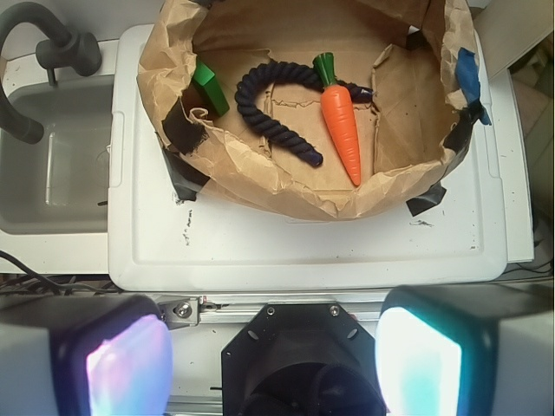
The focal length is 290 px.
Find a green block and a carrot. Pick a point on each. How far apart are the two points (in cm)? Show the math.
Green block: pixel (205, 81), depth ~ 23.1 cm
Carrot: pixel (336, 103), depth ~ 25.6 cm
Gap in the image plane ~ 11.4 cm
Depth gap = 25.6 - 23.1 = 2.5 cm
Distance = sqrt(gap in the image plane**2 + depth gap**2) = sqrt(11.4**2 + 2.5**2) = 11.7 cm
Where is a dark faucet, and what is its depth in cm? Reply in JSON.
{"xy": [70, 48], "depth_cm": 28.0}
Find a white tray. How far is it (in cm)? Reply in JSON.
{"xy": [209, 244], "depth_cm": 28.1}
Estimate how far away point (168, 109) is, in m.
0.173
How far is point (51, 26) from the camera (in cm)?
25.3
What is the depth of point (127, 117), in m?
0.295
